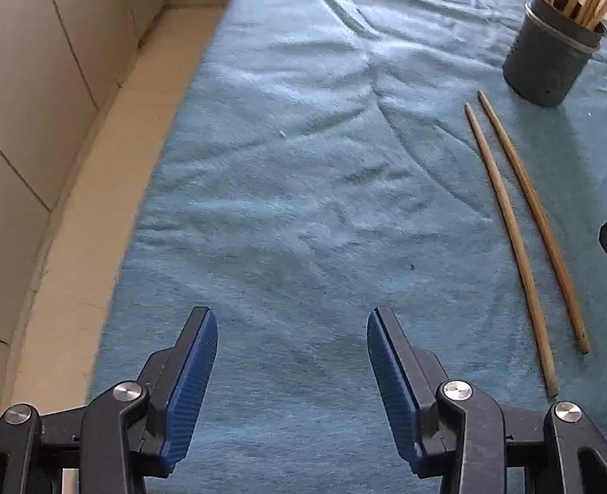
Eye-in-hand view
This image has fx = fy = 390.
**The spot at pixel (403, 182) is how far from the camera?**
25 centimeters.

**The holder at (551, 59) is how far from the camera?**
26 centimeters.

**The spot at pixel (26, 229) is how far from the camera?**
82 centimeters.

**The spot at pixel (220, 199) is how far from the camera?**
23 centimeters.

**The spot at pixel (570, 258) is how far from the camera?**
24 centimeters.

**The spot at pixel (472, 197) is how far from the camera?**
26 centimeters.

